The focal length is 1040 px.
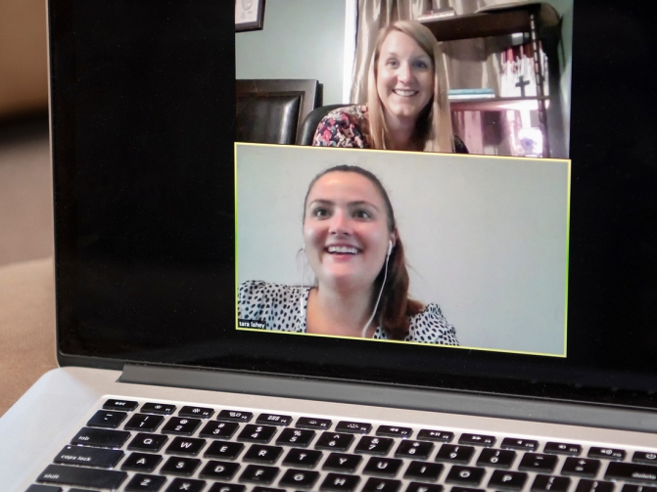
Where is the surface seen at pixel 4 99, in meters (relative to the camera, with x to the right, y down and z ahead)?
(-0.55, -0.25, 1.75)

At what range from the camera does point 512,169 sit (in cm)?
46

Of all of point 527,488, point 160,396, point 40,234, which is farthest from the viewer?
point 40,234

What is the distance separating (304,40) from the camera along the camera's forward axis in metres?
0.47

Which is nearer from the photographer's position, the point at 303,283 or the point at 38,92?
the point at 303,283

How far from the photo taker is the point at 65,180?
0.51 m

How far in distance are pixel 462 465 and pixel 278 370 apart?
0.11 m

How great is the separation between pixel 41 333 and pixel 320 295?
181 millimetres

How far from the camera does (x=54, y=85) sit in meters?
0.50

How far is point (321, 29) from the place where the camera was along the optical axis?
0.47 m

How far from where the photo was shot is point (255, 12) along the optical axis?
48 cm

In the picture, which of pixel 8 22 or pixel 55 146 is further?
pixel 8 22

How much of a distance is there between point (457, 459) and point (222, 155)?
181 mm

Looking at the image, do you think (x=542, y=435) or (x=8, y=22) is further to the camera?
(x=8, y=22)

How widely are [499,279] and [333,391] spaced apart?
0.30 feet

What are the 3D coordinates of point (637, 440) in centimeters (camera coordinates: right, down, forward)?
(13, 8, 44)

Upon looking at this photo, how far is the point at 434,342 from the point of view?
482 millimetres

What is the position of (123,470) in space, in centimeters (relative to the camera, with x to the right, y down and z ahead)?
(-8, 9, 42)

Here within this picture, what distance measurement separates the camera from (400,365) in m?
0.49

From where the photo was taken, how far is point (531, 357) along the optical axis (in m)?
0.47

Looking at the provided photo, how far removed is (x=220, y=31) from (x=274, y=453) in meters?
0.20

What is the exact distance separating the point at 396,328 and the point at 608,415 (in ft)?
0.33

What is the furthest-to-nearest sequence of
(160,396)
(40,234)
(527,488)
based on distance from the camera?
(40,234) → (160,396) → (527,488)
